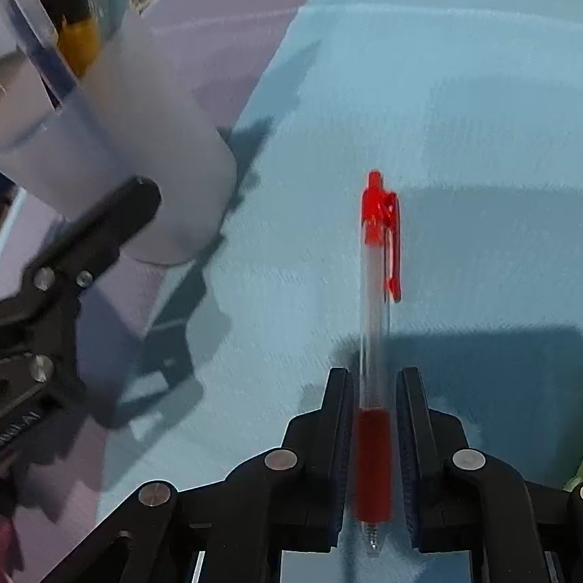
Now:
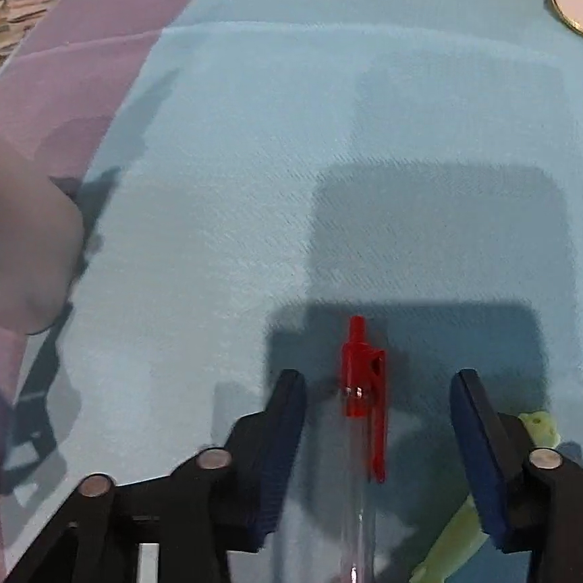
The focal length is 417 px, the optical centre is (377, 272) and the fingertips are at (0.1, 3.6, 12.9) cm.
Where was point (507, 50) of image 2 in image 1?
out of view
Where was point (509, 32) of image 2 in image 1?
out of view
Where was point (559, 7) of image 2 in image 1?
out of view
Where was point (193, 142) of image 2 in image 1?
[347, 98]
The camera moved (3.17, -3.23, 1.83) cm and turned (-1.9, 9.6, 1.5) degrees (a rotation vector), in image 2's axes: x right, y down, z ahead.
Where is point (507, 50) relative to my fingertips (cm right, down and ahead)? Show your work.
Same point in image 1: out of view, so can't triangulate
Depth by eye ≈ 17.4 cm
Right of the camera ≈ 6.3 cm
Down from the camera ≈ -10.8 cm
From the fingertips = (right, down, depth) − fingertips = (6.3, -10.8, 17.4) − (0.1, 3.6, 12.9) = (6.2, -14.4, 4.5) cm
Is that point where the fingertips would close? no
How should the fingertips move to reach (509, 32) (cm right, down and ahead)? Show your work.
Same point in image 1: out of view, so can't triangulate
Depth by eye ≈ 17.8 cm
Right of the camera ≈ 6.7 cm
Down from the camera ≈ -12.2 cm
From the fingertips = (right, down, depth) − fingertips = (6.7, -12.2, 17.8) − (0.1, 3.6, 12.9) = (6.6, -15.8, 4.9) cm
Is that point where the fingertips would close? no
